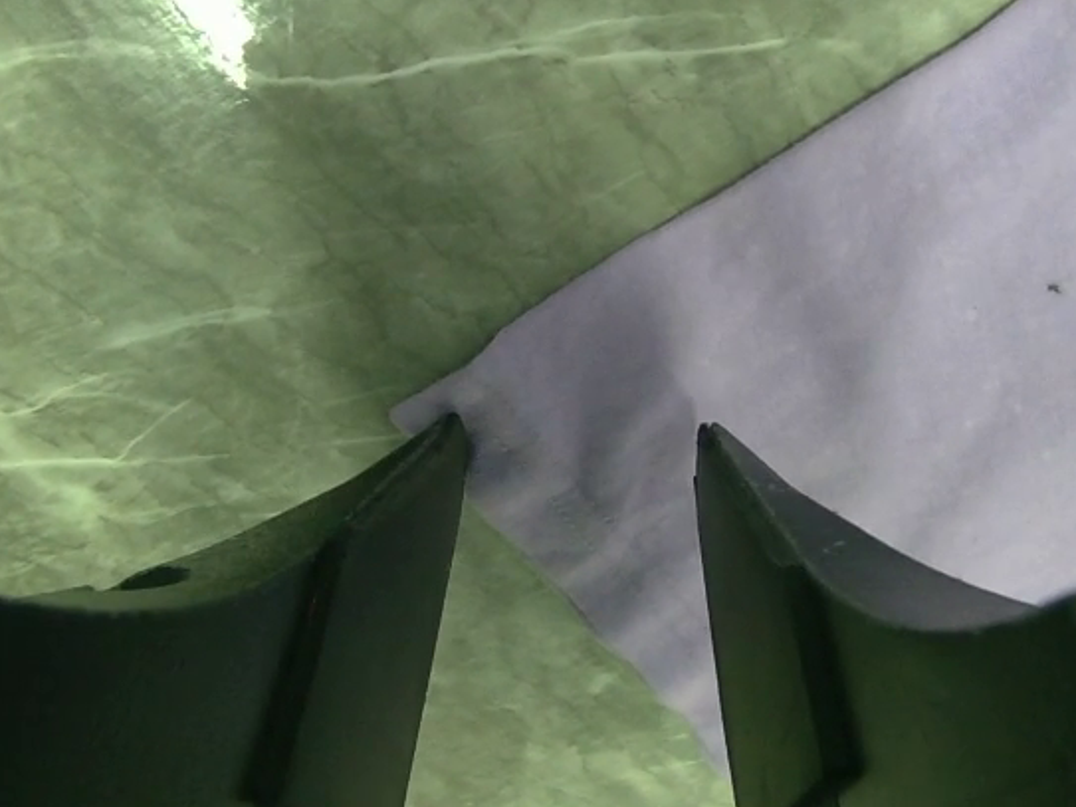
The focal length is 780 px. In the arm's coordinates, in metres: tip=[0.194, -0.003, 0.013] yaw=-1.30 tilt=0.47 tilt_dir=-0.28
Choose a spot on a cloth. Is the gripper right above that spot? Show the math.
Cloth: pixel (960, 312)
Where the gripper would land: (568, 417)
Error right in the picture: about 0.085 m
Error up in the picture: about 0.015 m
Picture right, in the arm's axes = (cos(yaw), sin(yaw)) = (cos(-1.30), sin(-1.30)) = (0.267, -0.964)
Picture up, in the arm's axes = (-sin(yaw), cos(yaw)) = (0.964, 0.267)
Move = error right * picture right + error up * picture up = 0.085 * (0.267, -0.964) + 0.015 * (0.964, 0.267) = (0.037, -0.078) m
New position = tip + move = (0.194, -0.003) + (0.037, -0.078) = (0.231, -0.081) m
Distance to move = sqrt(0.037^2 + (-0.078)^2) = 0.086 m
Lined up (within 0.02 m)? 0.086 >= 0.02, so no
